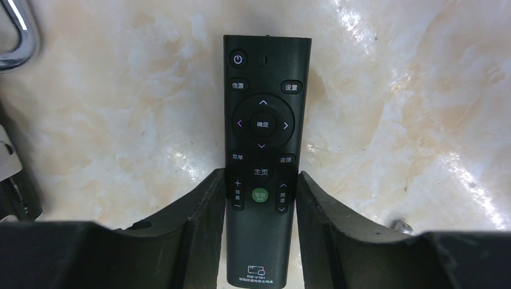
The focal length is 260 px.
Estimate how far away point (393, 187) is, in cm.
16.3
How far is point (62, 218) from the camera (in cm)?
17.5
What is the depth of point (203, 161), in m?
0.16
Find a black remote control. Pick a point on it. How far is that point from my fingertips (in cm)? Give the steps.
Where the fingertips would meet: at (259, 178), depth ≈ 14.9 cm
Black remote control: at (265, 59), depth ≈ 11.3 cm
Forward = object depth - fingertip depth = 11.3 - 14.9 = -3.6 cm
Right of the fingertips ≈ 0.2 cm
Down from the fingertips ≈ -5.6 cm
Straight-line distance = sqrt(forward^2 + right^2 + down^2) = sqrt((-3.6)^2 + 0.2^2 + (-5.6)^2) = 6.7 cm
